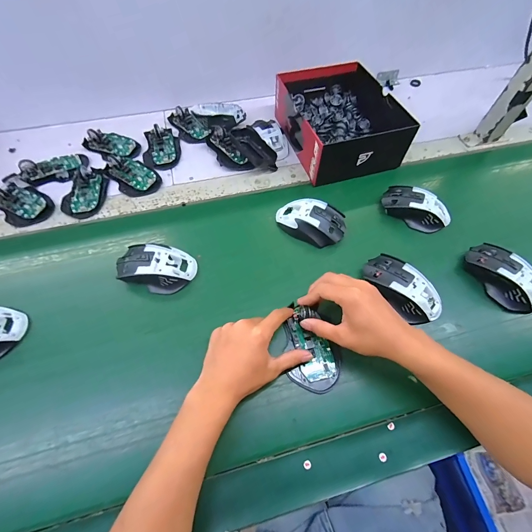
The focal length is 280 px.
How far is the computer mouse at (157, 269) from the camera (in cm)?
42.0
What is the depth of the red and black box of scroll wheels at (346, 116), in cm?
56.2
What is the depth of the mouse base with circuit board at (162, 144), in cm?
56.4
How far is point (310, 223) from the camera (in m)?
0.445
